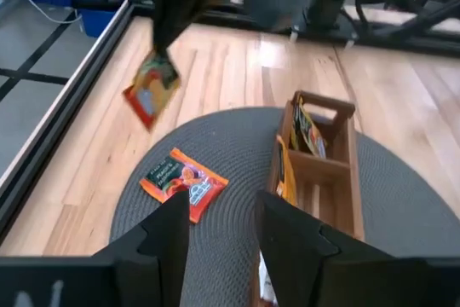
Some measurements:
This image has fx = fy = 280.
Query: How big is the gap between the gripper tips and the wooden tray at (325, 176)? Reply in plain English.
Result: Straight-line range from the fingertips to the wooden tray at (325, 176): 8.8in.
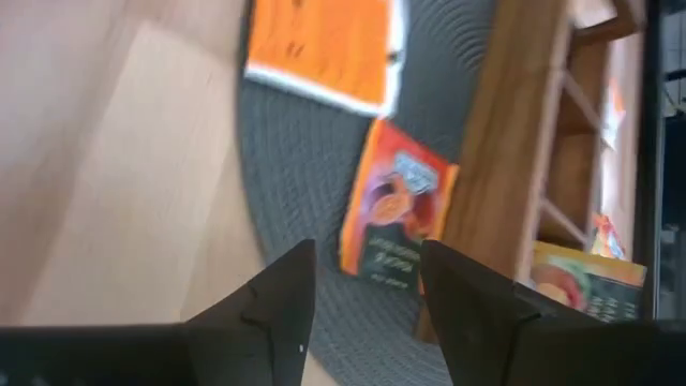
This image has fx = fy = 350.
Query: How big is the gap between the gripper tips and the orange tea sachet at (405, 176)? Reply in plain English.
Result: Straight-line range from the fingertips to the orange tea sachet at (405, 176): 2.9in.
